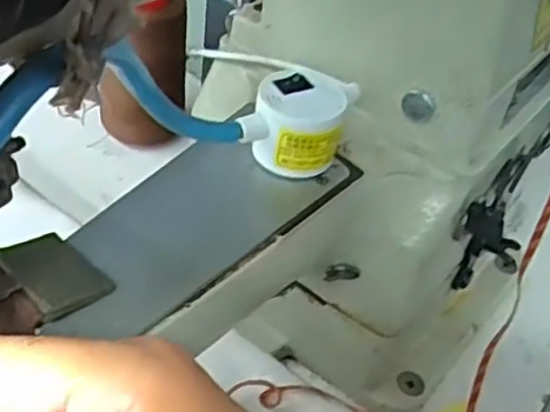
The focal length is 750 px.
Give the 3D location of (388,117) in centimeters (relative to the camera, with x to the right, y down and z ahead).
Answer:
(5.0, -3.9, 33.5)

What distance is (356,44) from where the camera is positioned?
0.331m

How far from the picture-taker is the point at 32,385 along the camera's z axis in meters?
0.195

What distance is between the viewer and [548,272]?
20.07 inches

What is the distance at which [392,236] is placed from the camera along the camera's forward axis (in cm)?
33.3

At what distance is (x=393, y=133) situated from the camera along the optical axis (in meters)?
0.335

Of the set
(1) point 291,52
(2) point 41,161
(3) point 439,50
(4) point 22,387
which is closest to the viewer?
(4) point 22,387

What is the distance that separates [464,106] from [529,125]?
0.082 m

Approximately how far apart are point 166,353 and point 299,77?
0.488 ft

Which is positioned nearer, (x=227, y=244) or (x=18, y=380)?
(x=18, y=380)

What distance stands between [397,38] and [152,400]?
194 mm

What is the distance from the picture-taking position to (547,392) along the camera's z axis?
44.1 cm

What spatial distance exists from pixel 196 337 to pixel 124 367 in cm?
7.8

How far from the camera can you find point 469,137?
32.2 cm

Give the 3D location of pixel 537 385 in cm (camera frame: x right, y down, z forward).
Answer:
(15.3, 10.5, 44.3)

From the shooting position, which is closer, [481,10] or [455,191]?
[481,10]

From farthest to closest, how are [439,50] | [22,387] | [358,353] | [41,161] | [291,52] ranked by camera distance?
[41,161], [358,353], [291,52], [439,50], [22,387]

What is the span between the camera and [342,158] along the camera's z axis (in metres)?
0.329

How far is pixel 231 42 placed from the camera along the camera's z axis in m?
0.373

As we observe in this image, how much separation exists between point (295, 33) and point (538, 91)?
12.4 centimetres

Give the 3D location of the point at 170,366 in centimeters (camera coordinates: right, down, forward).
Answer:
(-2.7, 4.2, 19.6)

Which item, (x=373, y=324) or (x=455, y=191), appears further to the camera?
(x=373, y=324)

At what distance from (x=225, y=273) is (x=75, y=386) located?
0.308 feet
